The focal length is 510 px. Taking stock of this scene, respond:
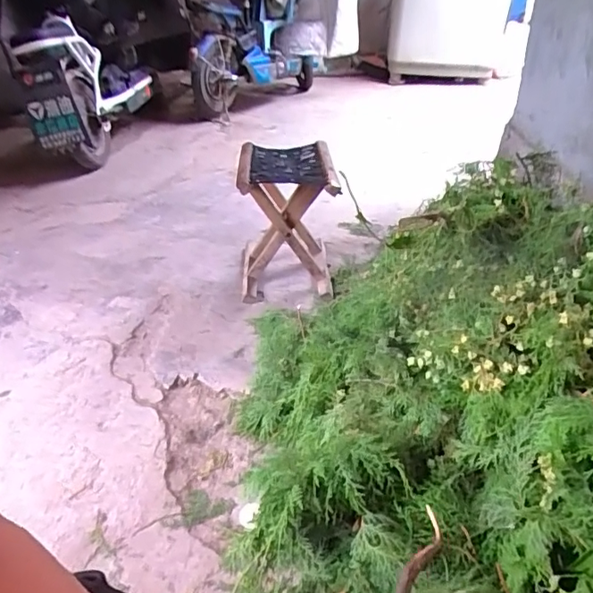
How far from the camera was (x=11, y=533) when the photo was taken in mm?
276

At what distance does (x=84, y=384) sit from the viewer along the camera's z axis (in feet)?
3.629

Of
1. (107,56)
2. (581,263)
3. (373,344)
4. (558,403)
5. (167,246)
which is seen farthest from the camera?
(107,56)

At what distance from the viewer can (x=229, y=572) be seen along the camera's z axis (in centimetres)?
75.7

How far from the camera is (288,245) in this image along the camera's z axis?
1392mm

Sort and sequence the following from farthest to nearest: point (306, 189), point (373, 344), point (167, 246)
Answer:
point (167, 246) > point (306, 189) > point (373, 344)

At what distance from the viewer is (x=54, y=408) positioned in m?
1.044

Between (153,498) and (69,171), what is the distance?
4.767 feet

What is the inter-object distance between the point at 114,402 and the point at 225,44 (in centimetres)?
201.3

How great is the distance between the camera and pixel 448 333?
0.860 meters

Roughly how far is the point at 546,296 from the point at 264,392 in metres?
0.566

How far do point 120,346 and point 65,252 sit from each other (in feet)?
2.009

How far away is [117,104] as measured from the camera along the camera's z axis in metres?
2.089

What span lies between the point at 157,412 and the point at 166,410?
20mm

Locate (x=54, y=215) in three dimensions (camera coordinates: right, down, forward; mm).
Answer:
(-841, -280, 1782)

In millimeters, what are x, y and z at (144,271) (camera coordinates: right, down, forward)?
(-493, -82, 1665)

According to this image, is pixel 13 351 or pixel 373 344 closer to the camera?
pixel 373 344

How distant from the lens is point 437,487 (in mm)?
657

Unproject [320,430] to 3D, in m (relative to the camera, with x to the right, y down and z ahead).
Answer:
(0.042, 0.241, 0.922)

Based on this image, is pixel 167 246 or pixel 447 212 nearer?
pixel 447 212

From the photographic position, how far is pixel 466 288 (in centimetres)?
86.4

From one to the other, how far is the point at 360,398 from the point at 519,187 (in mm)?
513
